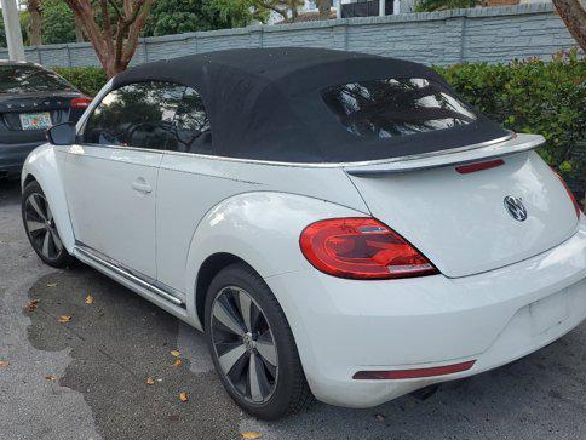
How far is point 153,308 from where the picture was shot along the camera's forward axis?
4256 mm

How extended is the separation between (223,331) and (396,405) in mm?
904

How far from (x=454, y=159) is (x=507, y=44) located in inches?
248

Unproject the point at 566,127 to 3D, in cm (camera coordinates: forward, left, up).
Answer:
(556, -235, 79)

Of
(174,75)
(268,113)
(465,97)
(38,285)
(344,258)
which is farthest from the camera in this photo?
(465,97)

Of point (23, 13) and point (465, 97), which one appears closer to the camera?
point (465, 97)

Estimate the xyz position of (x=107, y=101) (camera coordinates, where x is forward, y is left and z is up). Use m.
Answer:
(4.17, 1.20, 0.77)

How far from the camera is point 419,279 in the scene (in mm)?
2387

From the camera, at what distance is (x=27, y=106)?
23.3 feet

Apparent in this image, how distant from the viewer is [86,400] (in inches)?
124

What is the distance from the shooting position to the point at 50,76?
26.1 feet

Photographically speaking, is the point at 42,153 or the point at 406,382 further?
the point at 42,153

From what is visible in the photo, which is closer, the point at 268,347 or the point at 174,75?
the point at 268,347

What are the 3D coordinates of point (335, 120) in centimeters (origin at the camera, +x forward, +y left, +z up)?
(288, -19, 44)

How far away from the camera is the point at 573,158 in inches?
229

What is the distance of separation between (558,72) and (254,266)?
4079 millimetres

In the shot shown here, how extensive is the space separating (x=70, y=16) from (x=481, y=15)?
86.9 feet

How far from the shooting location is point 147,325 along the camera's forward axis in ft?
13.1

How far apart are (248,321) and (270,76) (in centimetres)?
117

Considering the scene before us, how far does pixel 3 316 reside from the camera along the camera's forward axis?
4.20 m

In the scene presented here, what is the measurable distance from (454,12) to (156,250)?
6.69 metres

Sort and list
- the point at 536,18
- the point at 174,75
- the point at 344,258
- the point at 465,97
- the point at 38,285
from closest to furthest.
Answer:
the point at 344,258 < the point at 174,75 < the point at 38,285 < the point at 465,97 < the point at 536,18

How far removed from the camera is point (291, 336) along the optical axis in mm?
2573
